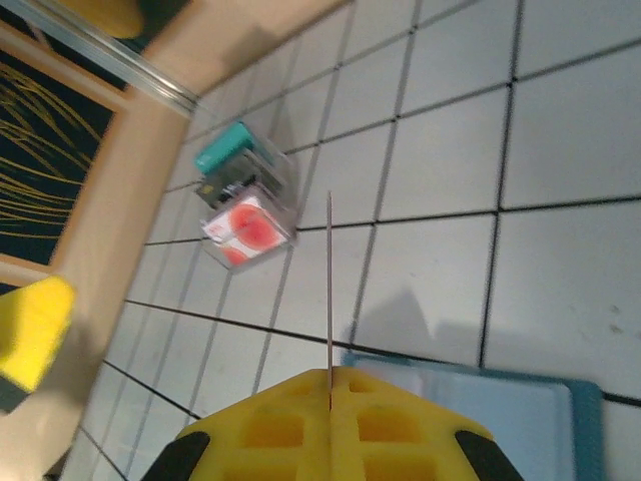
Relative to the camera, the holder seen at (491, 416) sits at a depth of 8.1 inches.
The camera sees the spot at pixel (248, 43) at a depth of 25.3 inches.
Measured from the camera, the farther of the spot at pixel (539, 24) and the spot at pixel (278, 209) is the spot at pixel (278, 209).
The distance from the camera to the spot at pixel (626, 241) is 7.8 inches.
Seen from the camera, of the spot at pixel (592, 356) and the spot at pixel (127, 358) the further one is the spot at pixel (127, 358).
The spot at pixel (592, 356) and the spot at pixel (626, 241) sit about 2.4 inches from each other.
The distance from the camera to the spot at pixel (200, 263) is 20.4 inches.
